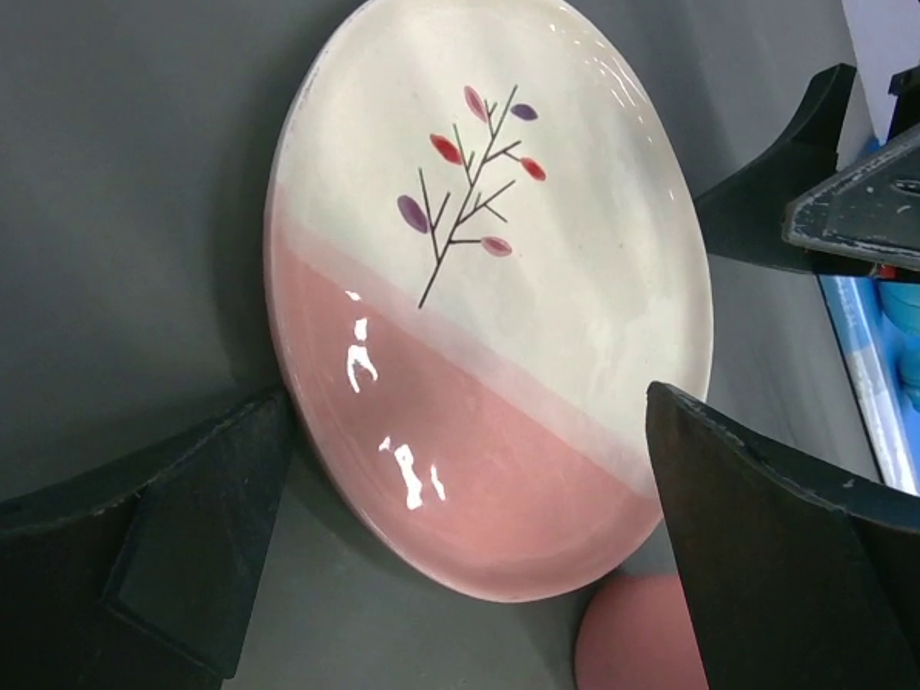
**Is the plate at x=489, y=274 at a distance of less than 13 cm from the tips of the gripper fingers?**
yes

